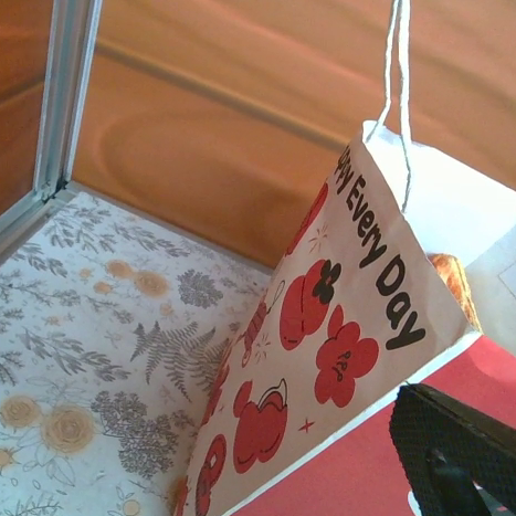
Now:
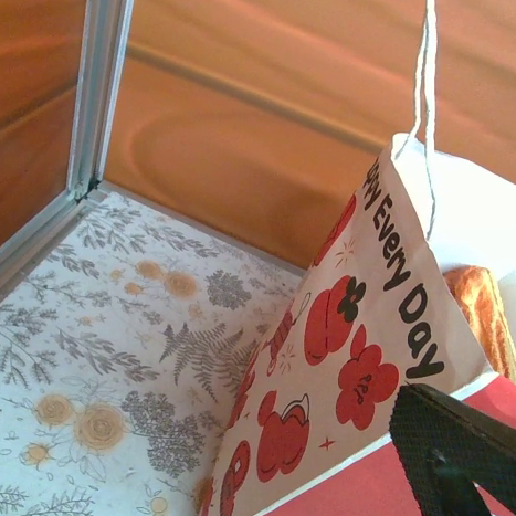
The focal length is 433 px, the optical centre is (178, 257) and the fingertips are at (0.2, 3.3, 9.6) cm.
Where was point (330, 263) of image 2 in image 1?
[304, 250]
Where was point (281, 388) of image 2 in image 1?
[256, 377]
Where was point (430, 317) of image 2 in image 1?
[409, 286]
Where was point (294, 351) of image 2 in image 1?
[269, 339]
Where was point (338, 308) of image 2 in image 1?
[313, 292]
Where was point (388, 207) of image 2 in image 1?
[361, 187]
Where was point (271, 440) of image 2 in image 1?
[247, 430]
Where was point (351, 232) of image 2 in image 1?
[324, 217]
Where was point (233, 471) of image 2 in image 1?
[209, 466]
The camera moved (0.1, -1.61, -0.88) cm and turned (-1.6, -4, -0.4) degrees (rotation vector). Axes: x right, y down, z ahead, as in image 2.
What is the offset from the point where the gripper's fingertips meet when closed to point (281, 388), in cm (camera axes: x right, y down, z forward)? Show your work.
In image 1: (256, 377)
Lens distortion: small
Without the rotation = (256, 377) rotated by (1.6, 4, 0.4) degrees = (286, 366)
Disparity in y = 366 − 388 = -22 px
Pixels from centre = 366 − 257 = 109 px
Depth = (focal length × move down − pixels from centre × move ahead) / disparity = (433 × (-1.61) − 109 × (-0.88)) / (-22) = (-697.13 − (-95.92)) / (-22) = -601.21 / (-22) = 27.3 cm
Right of the camera = (x − centre x) × depth / focal length = (281 − 178) × 27.3 / 433 = 6.5 cm
Down from the camera = (y − centre y) × depth / focal length = (388 − 257) × 27.3 / 433 = 8.3 cm
Offset = (right, down, depth) − fingertips = (6.5, 8.3, 27.3) − (0.2, 3.3, 9.6) = (6.3, 5.0, 17.7) cm
Would closing now pinch that exact spot? no
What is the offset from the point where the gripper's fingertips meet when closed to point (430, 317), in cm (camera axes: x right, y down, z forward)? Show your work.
In image 1: (409, 286)
Lens distortion: small
Without the rotation = (409, 286) rotated by (1.6, 4, 0.4) degrees = (449, 277)
Disparity in y = 277 − 317 = -40 px
Pixels from centre = 277 − 257 = 20 px
Depth = (focal length × move down − pixels from centre × move ahead) / disparity = (433 × (-1.61) − 20 × (-0.88)) / (-40) = (-697.13 − (-17.6)) / (-40) = -679.53 / (-40) = 17.0 cm
Right of the camera = (x − centre x) × depth / focal length = (430 − 178) × 17.0 / 433 = 9.9 cm
Down from the camera = (y − centre y) × depth / focal length = (317 − 257) × 17.0 / 433 = 2.4 cm
Offset = (right, down, depth) − fingertips = (9.9, 2.4, 17.0) − (0.2, 3.3, 9.6) = (9.7, -0.9, 7.4) cm
Would closing now pinch that exact spot? no
